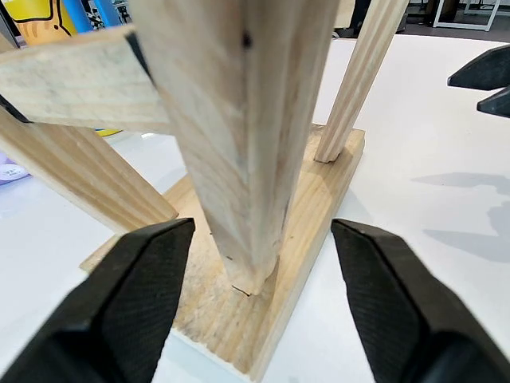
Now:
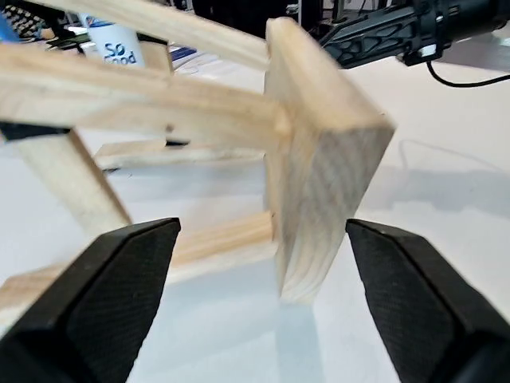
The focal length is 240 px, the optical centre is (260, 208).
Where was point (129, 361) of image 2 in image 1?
on the gripper
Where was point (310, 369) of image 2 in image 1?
out of view
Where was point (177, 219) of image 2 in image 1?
on the gripper
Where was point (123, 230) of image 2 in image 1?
on the gripper
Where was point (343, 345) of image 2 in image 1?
out of view
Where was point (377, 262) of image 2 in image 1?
on the gripper
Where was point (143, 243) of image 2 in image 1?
on the gripper
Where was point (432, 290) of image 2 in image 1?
on the gripper
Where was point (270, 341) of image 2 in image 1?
out of view
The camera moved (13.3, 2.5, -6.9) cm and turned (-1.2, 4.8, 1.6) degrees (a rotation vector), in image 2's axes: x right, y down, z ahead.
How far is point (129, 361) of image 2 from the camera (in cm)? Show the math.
In image 1: it moves with the camera, so can't triangulate
Estimated depth ≈ 6.6 cm
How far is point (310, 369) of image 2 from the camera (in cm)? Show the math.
In image 1: out of view, so can't triangulate
Estimated depth ≈ 13.8 cm
